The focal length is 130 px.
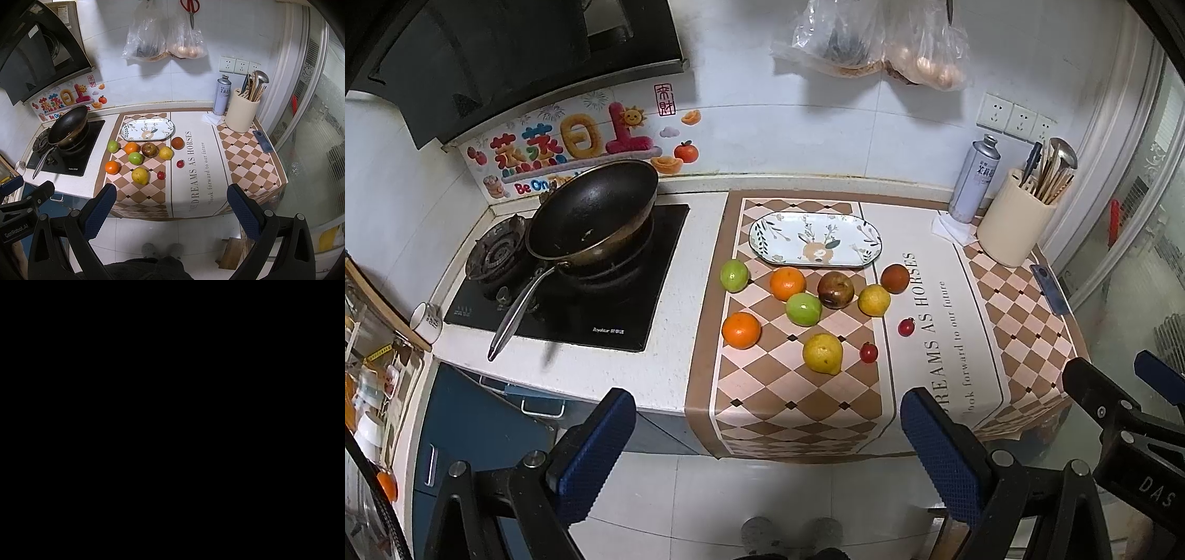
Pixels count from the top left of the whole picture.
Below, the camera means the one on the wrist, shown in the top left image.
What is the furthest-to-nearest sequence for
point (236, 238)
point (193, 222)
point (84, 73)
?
1. point (193, 222)
2. point (236, 238)
3. point (84, 73)

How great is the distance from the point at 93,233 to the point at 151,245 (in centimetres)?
115.3

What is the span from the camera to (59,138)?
1.927 feet

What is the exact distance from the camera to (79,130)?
0.544 m

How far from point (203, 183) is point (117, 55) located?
73.1 cm

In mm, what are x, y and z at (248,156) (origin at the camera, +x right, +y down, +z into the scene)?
(363, 49, 554)

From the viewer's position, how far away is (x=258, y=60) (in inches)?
20.29

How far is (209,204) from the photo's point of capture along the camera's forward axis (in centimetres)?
47.8

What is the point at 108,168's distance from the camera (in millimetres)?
507

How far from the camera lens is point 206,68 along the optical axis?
603 mm

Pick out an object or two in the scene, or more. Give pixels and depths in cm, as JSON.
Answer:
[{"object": "checked mat", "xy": [138, 194], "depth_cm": 47.3}, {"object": "utensil holder", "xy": [243, 115], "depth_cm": 57.0}, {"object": "red-brown fruit", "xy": [177, 142], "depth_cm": 57.3}, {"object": "spray can", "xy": [222, 96], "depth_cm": 64.3}, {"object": "black pan", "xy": [68, 126], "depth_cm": 65.3}, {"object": "empty oval flowered plate", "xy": [148, 130], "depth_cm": 68.2}]

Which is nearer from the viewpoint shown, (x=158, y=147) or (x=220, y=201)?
(x=220, y=201)

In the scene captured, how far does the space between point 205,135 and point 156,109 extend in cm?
34.6

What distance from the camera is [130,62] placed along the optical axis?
0.566 m

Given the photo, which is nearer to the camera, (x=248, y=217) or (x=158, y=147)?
(x=248, y=217)

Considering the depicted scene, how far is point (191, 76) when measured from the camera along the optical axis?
644mm

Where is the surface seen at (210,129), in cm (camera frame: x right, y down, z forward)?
(20.4, -9.1, 67.6)

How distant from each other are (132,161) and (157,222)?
81.3 cm
